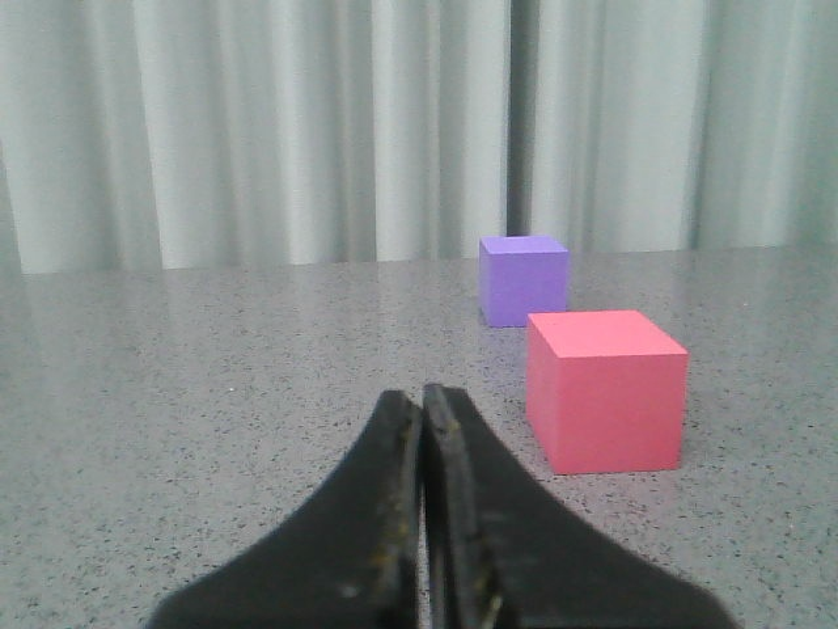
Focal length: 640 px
> Judging by depth from the camera, is the red-pink block at (606,372) farther or closer than the purple cube at (525,269)?
closer
> Would the robot find the red-pink block at (606,372) too wide for its fingers, which open to 20 cm? (yes/no)
no
> For the red-pink block at (606,372) to reach the purple cube at (525,269), which vertical direction in the image does it need to move?
up
